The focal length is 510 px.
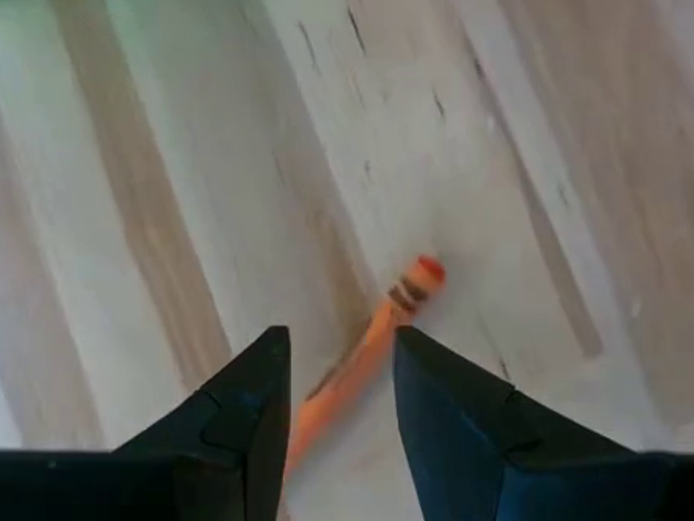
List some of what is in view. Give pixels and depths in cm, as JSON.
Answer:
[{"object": "orange crayon", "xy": [400, 298], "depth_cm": 13.1}]

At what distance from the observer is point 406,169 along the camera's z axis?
13.7 centimetres

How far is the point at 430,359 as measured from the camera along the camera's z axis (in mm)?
87

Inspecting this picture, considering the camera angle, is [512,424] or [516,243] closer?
[512,424]

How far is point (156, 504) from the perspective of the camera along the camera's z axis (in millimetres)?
33

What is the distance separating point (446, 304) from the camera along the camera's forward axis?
0.13 m

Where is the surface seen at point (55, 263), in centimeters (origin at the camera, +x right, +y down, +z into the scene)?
(-8.7, 0.1, 14.4)

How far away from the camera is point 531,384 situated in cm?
13.2

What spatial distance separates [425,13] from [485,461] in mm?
117

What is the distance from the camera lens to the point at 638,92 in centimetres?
13.3

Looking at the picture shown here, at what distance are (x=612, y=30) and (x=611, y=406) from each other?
0.308 feet

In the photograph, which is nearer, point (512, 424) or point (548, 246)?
point (512, 424)

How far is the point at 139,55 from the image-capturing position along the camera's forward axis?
0.14 meters

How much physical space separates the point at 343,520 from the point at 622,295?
0.298 ft

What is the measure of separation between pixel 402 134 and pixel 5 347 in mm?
132

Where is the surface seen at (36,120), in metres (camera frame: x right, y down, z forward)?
(-0.095, -0.043, 0.147)

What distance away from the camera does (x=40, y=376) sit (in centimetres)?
14.3
